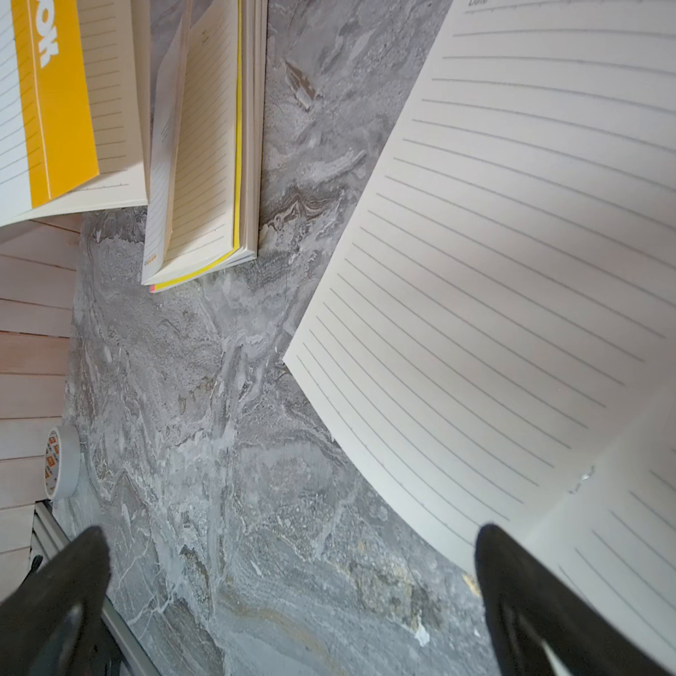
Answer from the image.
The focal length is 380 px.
Prompt: Operator question: is the yellow-and-white notebook at <47, 62> on the right of the gripper?
Response: nope

Prompt: What's the distance to the yellow-and-white notebook at <47, 62> from the camera position?
Response: Looks like 7.9 in.

